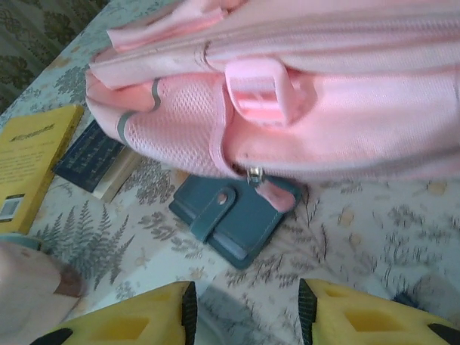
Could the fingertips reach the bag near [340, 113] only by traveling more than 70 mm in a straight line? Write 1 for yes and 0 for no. 1
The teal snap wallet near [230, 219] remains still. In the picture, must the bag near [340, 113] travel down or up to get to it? Down.
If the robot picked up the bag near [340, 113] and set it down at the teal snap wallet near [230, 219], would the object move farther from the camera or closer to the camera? Farther.
